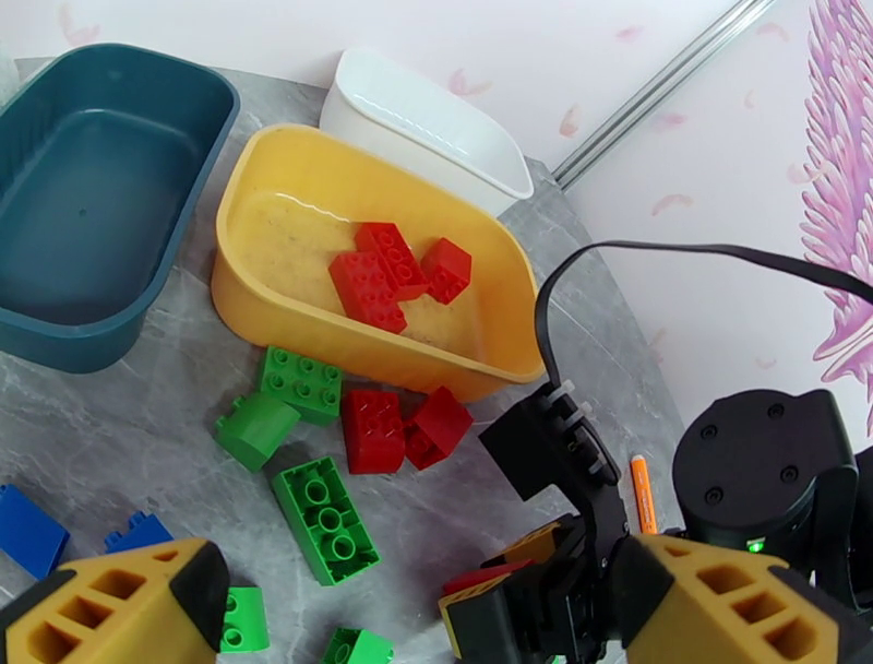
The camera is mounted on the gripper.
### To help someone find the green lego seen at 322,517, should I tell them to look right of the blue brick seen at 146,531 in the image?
yes

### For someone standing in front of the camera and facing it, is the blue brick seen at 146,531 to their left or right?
right

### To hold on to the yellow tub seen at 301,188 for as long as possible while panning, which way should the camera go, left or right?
left

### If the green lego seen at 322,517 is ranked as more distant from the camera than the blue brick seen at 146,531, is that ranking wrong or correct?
correct

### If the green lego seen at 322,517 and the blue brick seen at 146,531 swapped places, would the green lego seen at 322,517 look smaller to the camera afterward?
no

